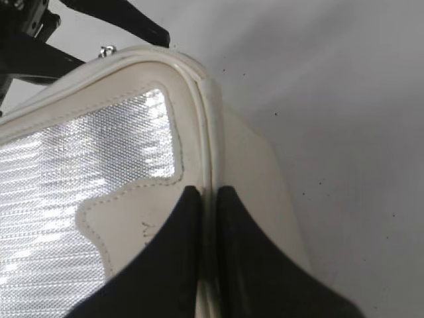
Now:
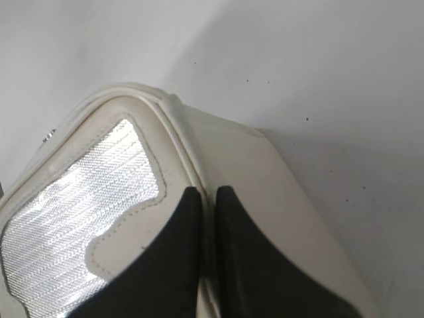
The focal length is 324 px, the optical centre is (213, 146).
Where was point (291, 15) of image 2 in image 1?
[302, 12]
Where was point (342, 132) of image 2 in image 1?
[335, 137]
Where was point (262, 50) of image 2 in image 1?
[267, 43]
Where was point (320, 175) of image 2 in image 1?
[307, 177]
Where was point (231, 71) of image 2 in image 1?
[232, 59]
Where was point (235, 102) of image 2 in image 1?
[232, 91]
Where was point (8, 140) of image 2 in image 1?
out of view
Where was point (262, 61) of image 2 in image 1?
[265, 54]
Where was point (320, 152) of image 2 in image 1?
[311, 153]
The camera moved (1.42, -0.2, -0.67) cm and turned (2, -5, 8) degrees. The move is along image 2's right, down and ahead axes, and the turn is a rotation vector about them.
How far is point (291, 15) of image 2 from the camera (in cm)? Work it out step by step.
In image 1: (302, 12)
Lens distortion: small
With the camera's turn undone = (302, 12) rotated by (-2, 5, -8) degrees = (312, 9)
Parallax in x = 312 - 291 = 21 px
Pixels from centre = 312 - 213 = 99 px
Depth = (focal length * move right - pixels from centre * move ahead) / parallax = (324 * 1.42 - 99 * (-0.67)) / 21 = (460.08 - (-66.33)) / 21 = 526.41 / 21 = 25.1 cm
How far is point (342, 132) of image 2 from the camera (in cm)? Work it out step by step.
In image 1: (335, 137)
Lens distortion: small
With the camera's turn undone = (335, 137) rotated by (-2, 5, -8) degrees = (366, 129)
Parallax in x = 366 - 342 = 24 px
Pixels from centre = 366 - 213 = 153 px
Depth = (focal length * move right - pixels from centre * move ahead) / parallax = (324 * 1.42 - 153 * (-0.67)) / 24 = (460.08 - (-102.51)) / 24 = 562.59 / 24 = 23.4 cm
